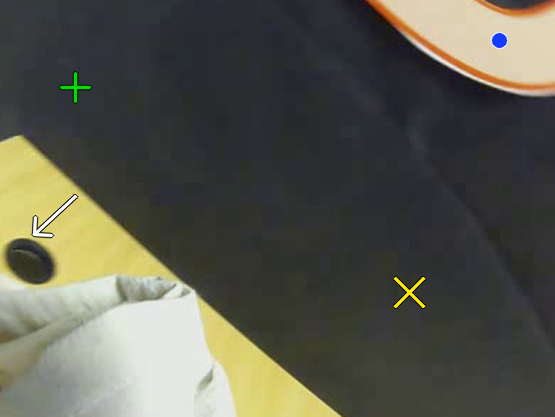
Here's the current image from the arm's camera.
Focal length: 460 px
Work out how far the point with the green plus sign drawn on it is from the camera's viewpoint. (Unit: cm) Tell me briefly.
Somewhere near 43.0cm.
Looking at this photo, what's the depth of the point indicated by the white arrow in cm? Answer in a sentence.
The depth is 46.6cm.
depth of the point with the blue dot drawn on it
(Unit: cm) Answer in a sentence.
It's about 32.0cm away.
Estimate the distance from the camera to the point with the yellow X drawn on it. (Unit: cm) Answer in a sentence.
The depth is 46.8cm.
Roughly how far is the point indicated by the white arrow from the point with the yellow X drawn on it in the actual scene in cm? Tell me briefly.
Roughly 42.8cm.
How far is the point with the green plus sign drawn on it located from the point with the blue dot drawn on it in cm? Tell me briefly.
Looks like 40.4cm.
